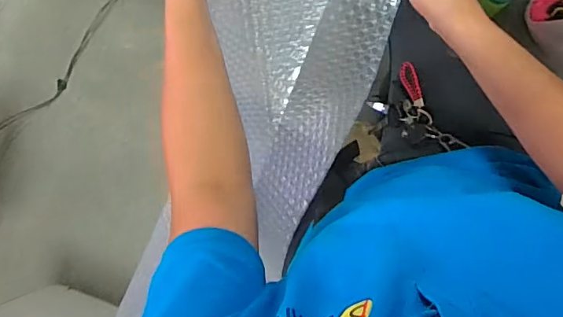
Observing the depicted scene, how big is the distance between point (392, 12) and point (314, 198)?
21.6 cm

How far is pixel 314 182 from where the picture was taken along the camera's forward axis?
1.729ft

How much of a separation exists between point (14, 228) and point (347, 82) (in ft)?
4.208

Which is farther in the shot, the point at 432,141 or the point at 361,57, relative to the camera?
the point at 432,141

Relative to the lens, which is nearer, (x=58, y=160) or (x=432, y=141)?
(x=432, y=141)

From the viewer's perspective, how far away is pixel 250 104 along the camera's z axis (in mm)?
506

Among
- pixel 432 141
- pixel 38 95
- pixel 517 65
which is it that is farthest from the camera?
pixel 38 95

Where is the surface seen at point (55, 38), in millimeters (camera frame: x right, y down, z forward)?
(-698, -373, 1532)

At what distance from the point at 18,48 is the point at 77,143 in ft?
1.136

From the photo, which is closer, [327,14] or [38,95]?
[327,14]

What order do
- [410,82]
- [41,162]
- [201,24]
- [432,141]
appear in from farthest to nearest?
1. [41,162]
2. [410,82]
3. [432,141]
4. [201,24]

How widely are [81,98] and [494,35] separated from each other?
1.255 meters

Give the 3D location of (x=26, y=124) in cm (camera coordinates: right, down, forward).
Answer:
(-70.8, -9.5, 138.6)

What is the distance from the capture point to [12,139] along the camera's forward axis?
1.385 meters

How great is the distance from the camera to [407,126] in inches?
21.71

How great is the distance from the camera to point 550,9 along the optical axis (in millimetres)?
981

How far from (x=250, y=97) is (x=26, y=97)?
1296 mm

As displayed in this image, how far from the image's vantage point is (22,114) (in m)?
1.391

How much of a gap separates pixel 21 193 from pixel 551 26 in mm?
1461

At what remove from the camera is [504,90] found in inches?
15.16

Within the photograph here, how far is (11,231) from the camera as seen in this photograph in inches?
56.02

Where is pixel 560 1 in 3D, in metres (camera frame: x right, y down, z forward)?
(0.609, -0.342, 0.967)

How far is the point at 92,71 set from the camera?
136.7 cm
